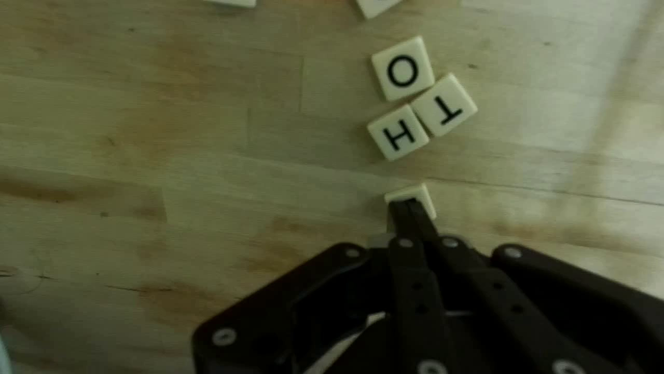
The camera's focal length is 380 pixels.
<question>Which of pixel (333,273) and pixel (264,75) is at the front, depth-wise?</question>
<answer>pixel (333,273)</answer>
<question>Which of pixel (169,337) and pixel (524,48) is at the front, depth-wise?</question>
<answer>pixel (524,48)</answer>
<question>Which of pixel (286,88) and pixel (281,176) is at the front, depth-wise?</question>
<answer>pixel (286,88)</answer>
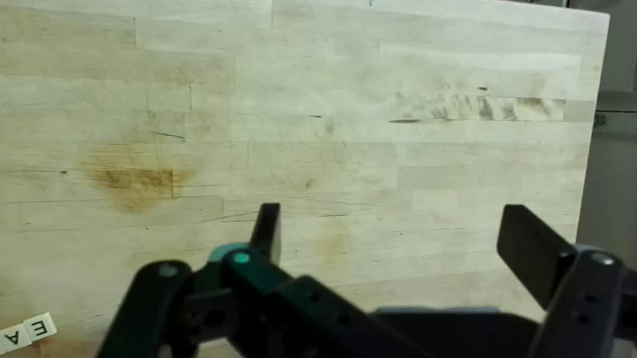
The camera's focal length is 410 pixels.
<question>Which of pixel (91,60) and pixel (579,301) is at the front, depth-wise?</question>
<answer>pixel (579,301)</answer>
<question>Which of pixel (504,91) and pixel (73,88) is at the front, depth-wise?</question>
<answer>pixel (73,88)</answer>
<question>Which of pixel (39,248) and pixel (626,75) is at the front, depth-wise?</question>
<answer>pixel (39,248)</answer>
